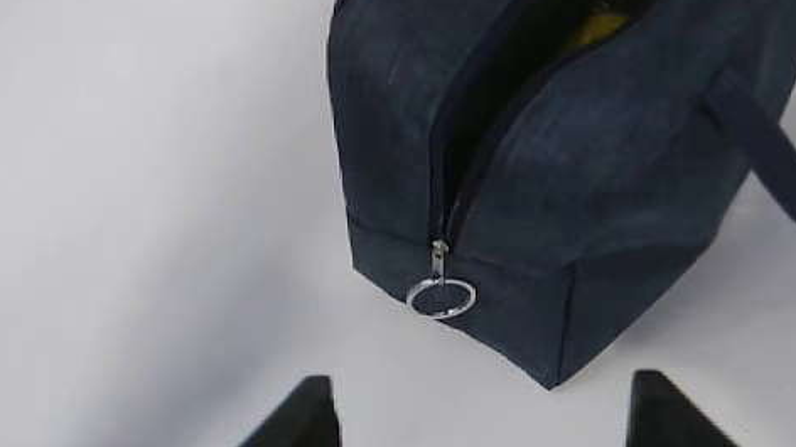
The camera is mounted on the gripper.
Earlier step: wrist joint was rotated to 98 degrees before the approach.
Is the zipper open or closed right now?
It's open, with a gap showing the dark inside.

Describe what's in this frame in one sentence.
A dark blue fabric pouch with a ring zipper pull sits on a white surface, with two dark gripper tips at the bottom edge.

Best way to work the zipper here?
Hook or pinch the metal ring and pull along the zipper line while keeping the fabric steady.

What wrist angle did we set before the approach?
98 degrees

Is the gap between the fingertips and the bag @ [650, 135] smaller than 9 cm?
No

